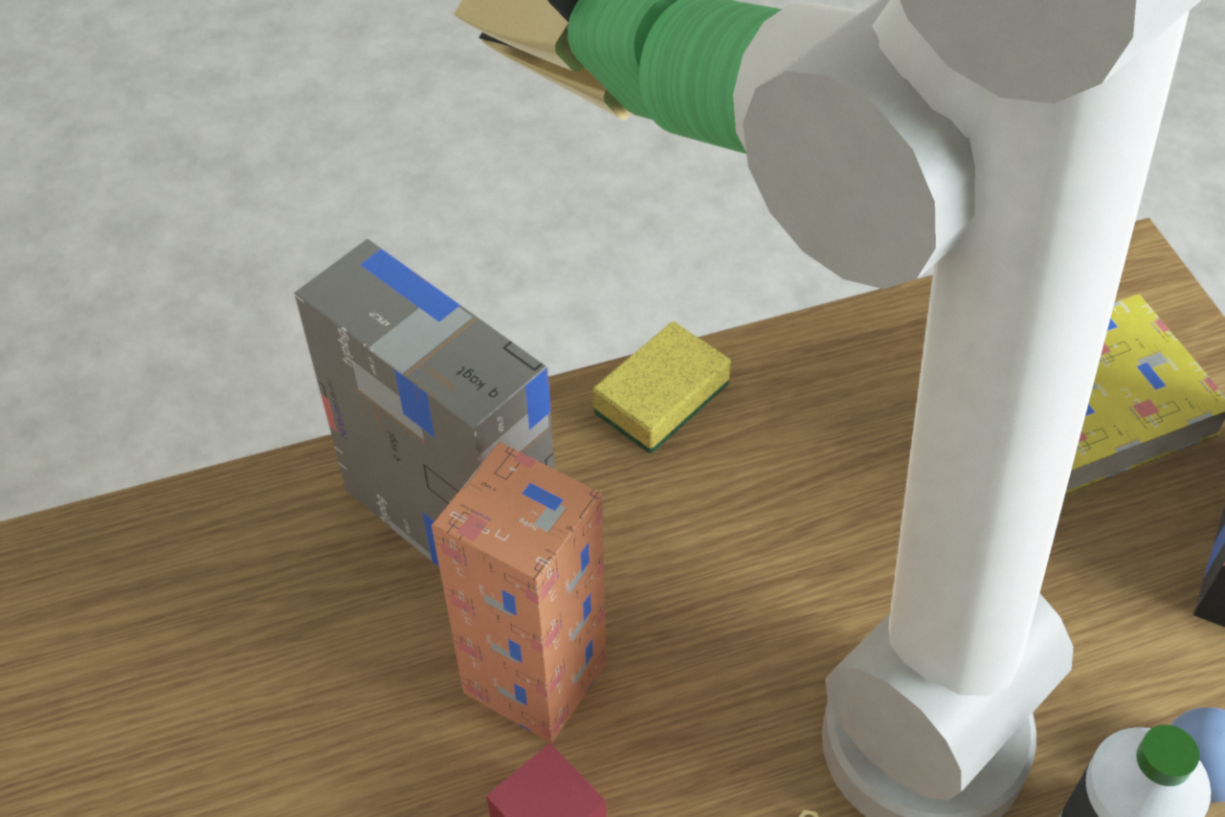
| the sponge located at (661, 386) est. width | 63 mm |
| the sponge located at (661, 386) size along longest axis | 94 mm |
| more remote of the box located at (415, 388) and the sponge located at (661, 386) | the sponge |
